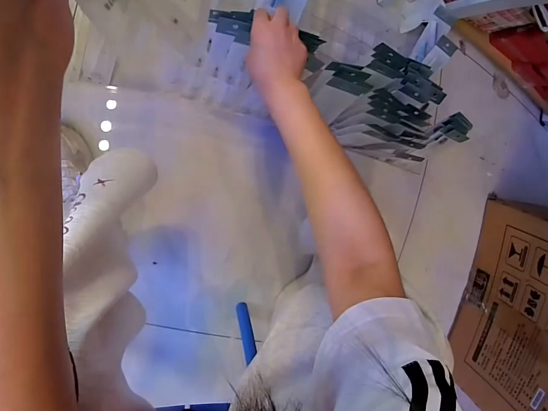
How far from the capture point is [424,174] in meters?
0.81

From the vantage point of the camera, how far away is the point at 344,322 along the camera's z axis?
10.41 inches

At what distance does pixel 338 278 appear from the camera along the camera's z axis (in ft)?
1.07

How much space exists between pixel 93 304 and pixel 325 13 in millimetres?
645

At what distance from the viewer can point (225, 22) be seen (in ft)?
1.51

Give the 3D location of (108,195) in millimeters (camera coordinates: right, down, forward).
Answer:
(-148, -10, 308)

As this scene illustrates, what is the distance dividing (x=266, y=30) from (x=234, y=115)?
24.9cm

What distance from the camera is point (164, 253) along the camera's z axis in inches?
25.72

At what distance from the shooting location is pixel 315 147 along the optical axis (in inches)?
14.21

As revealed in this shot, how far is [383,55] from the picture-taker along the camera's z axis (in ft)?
1.75

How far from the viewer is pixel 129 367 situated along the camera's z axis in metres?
0.65

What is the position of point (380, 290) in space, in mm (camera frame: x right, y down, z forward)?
(92, 65, 293)

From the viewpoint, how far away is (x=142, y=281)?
64.5 centimetres

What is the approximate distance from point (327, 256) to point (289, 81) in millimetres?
184

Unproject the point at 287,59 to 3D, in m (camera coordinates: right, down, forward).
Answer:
(0.024, -0.158, 0.389)

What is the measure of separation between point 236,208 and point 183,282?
6.77 inches
